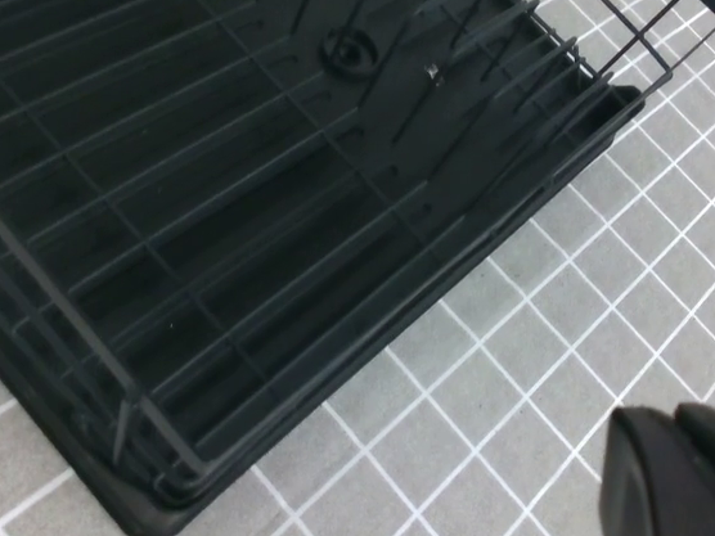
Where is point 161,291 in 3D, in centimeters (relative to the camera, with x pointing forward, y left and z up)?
(37.4, 9.4, -1.1)

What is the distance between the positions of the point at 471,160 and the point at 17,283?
27.1cm

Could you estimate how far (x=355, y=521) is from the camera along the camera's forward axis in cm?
36.1

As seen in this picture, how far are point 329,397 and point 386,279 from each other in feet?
0.232

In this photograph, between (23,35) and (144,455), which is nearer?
(144,455)

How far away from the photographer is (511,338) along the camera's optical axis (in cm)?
44.0

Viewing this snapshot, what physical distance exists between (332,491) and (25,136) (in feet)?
0.754

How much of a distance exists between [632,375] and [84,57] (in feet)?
1.171

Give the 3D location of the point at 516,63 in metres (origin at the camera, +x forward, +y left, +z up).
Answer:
(0.541, -0.110, 0.142)

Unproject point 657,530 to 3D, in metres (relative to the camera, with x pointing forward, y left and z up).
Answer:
(0.078, -0.030, -0.026)

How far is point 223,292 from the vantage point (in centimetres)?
38.4

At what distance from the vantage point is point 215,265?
38.9 centimetres

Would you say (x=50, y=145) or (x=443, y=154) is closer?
(x=50, y=145)

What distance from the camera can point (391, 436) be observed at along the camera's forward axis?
38.7cm

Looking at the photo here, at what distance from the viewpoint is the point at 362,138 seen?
46.3cm

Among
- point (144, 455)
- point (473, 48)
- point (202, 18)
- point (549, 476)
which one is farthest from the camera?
point (473, 48)

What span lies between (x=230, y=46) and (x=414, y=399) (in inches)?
9.17

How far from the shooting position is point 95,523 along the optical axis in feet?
1.068

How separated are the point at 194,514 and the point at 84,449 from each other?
53 mm

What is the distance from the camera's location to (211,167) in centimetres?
41.8

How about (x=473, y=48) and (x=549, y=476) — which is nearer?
(x=549, y=476)

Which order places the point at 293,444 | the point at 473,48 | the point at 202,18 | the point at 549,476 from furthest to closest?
the point at 473,48 > the point at 202,18 > the point at 549,476 > the point at 293,444

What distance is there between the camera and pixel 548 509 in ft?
1.302
